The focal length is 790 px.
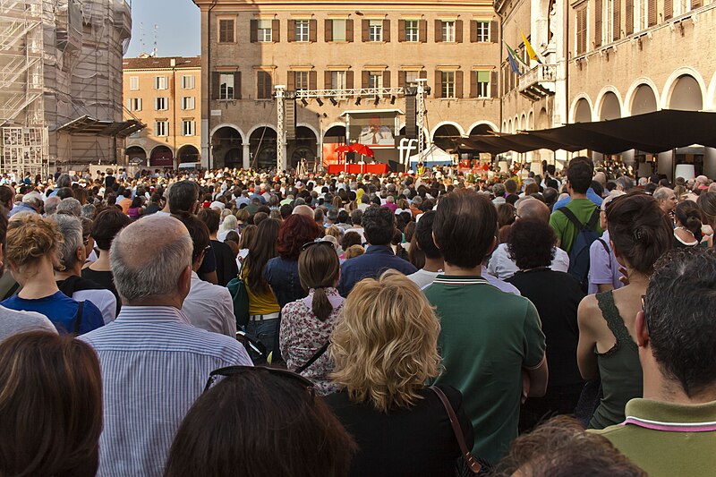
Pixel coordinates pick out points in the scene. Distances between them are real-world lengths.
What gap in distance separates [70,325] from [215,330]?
30.5 inches

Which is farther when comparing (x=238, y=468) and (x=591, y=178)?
(x=591, y=178)

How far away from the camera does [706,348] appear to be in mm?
1935

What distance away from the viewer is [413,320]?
2.72 m

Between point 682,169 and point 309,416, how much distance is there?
65.1 ft

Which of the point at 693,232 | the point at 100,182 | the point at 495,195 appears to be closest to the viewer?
the point at 693,232

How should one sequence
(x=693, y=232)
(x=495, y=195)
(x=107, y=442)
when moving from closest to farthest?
(x=107, y=442) → (x=693, y=232) → (x=495, y=195)

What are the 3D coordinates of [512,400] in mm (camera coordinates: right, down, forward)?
(633, 664, 3254)

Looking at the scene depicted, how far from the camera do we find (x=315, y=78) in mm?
49969

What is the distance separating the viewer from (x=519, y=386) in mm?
3301

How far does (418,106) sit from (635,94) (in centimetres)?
1693

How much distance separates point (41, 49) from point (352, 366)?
36.0m

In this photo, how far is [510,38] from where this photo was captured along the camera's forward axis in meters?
46.3

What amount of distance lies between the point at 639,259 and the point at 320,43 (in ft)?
158

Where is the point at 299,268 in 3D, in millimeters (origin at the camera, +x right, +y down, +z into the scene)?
(-327, 170, 4422)

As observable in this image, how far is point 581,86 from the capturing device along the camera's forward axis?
30.4m

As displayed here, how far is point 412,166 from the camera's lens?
36375 millimetres

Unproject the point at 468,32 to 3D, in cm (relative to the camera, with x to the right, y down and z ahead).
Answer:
(702, -1308, 5041)

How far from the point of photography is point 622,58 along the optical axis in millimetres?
25734

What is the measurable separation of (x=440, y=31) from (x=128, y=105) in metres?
29.9

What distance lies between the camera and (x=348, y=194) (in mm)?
14391

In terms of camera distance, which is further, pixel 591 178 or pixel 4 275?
pixel 591 178

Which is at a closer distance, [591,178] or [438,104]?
[591,178]
